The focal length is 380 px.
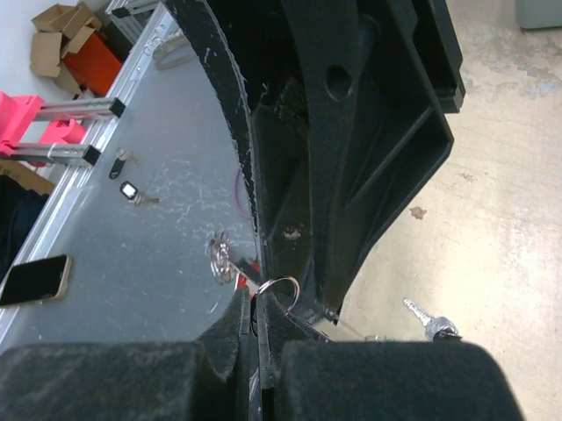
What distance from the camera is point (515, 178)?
0.379m

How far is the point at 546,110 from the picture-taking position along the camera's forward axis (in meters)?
0.398

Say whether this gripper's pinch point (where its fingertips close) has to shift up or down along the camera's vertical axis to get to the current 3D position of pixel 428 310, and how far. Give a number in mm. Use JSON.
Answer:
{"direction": "down", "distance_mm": 64}

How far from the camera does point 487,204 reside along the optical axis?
378 millimetres

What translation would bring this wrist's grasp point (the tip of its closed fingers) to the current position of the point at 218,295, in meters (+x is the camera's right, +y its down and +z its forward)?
(-0.065, 0.072, 0.300)

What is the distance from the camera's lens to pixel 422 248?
0.384m

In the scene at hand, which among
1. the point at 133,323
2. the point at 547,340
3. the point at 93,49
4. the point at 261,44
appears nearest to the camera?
the point at 261,44

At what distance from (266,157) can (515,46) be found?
0.443 metres

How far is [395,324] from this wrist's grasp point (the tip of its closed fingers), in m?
0.256

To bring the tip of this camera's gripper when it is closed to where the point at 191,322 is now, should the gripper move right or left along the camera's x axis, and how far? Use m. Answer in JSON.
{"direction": "left", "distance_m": 0.096}

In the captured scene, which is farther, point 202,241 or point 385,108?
point 202,241

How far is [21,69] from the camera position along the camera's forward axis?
220.3 cm

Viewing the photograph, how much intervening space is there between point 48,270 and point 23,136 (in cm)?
44.7

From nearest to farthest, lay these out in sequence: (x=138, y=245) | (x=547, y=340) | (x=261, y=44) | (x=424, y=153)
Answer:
(x=261, y=44), (x=424, y=153), (x=547, y=340), (x=138, y=245)

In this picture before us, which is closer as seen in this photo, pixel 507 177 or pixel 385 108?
pixel 385 108

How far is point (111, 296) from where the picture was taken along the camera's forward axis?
51.5 cm

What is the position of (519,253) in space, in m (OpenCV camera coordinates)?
(0.211, 0.038, 0.348)

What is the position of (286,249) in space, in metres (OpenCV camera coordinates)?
(0.002, 0.015, 0.148)

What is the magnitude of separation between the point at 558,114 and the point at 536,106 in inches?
0.85

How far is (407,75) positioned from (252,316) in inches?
3.58

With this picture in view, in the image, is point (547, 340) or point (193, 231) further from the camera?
point (193, 231)

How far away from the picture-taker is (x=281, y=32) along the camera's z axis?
0.418 feet

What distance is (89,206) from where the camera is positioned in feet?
2.070

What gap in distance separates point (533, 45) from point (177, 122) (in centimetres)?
49.6

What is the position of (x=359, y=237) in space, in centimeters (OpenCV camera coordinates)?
(2.9, 1.0, 14.3)

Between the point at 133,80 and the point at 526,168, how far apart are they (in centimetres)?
69.2

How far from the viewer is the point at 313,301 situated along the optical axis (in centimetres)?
14.5
